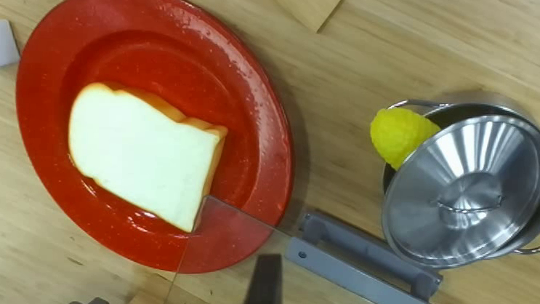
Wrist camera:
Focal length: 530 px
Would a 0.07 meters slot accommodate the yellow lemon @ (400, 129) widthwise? Yes.
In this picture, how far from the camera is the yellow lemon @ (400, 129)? The yellow lemon @ (400, 129) sits about 0.329 meters away.
